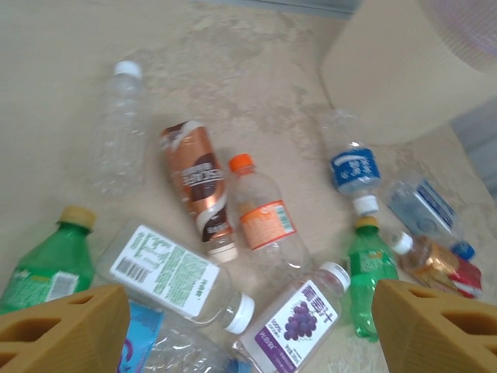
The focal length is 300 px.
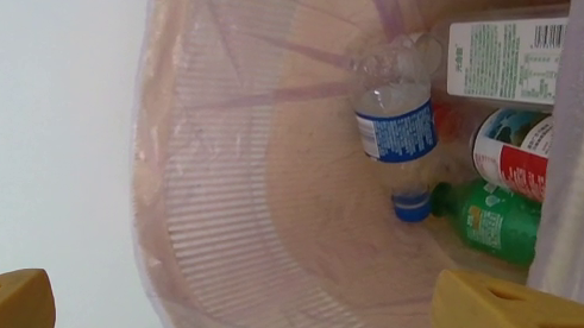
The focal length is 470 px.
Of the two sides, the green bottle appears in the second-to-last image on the right.
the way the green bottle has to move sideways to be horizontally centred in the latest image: left.
